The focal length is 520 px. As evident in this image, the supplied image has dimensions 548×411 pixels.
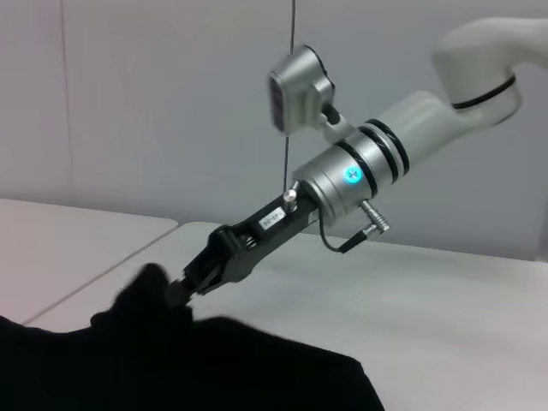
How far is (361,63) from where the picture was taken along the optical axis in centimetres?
75.1

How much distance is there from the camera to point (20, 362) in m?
0.428

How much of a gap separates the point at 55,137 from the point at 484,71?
2.275ft

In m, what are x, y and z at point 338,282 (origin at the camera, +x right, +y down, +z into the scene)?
(0.086, 0.090, 0.635)

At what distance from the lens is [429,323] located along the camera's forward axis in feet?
1.776

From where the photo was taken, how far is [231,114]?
0.811 m

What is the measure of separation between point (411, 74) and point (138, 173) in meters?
0.458

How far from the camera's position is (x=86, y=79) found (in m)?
0.841

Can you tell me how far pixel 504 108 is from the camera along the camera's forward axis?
45.9 centimetres

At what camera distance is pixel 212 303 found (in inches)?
22.24

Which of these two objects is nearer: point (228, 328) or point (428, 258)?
point (228, 328)

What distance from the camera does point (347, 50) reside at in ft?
2.461

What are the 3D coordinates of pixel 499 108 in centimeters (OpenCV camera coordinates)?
(20.1, -8.7, 45.8)

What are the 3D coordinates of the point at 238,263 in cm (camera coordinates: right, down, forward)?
(-2.5, 4.7, 44.3)

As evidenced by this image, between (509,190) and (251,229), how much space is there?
48.2 cm

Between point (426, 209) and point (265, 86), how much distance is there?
305 mm

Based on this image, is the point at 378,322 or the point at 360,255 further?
the point at 360,255

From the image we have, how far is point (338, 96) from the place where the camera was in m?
0.770

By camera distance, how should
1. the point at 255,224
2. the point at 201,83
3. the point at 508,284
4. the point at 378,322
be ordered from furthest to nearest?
the point at 201,83
the point at 508,284
the point at 378,322
the point at 255,224

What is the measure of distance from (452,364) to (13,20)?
805 mm

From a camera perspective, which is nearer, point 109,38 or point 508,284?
point 508,284

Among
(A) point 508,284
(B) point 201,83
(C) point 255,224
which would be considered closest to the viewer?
(C) point 255,224

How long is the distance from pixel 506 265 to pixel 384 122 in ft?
1.234
